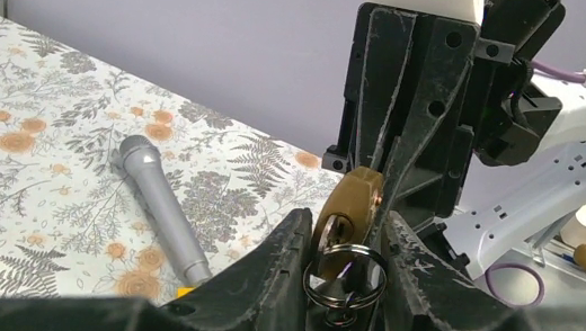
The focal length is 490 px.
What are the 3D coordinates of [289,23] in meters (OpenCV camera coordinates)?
(-0.003, -0.225, 0.768)

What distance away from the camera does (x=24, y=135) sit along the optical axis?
66.9cm

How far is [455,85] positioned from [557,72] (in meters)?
0.238

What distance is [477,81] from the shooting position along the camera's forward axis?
240mm

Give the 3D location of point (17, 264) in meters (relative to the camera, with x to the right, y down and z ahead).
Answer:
(-0.277, 0.100, 0.529)

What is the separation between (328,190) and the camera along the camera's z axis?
782mm

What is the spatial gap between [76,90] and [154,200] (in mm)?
274

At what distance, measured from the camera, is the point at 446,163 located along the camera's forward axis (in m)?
0.237

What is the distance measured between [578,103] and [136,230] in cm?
49.8

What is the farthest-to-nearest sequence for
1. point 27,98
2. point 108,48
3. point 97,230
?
1. point 108,48
2. point 27,98
3. point 97,230

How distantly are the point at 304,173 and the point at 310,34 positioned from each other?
22.4cm

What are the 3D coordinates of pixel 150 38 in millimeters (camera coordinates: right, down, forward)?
(-235, -213, 844)

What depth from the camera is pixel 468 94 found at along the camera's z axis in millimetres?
244

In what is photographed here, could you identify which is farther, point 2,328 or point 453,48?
point 453,48

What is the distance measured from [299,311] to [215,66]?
0.769 meters

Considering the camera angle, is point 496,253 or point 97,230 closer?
point 496,253

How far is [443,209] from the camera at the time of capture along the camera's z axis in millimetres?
251

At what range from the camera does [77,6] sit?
0.847 metres

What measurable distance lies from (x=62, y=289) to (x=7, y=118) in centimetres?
28.5

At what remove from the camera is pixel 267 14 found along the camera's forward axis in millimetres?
768

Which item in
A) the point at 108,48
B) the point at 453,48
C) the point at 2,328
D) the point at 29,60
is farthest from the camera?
the point at 108,48

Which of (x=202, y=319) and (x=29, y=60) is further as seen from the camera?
(x=29, y=60)

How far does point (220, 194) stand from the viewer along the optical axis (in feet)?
2.294
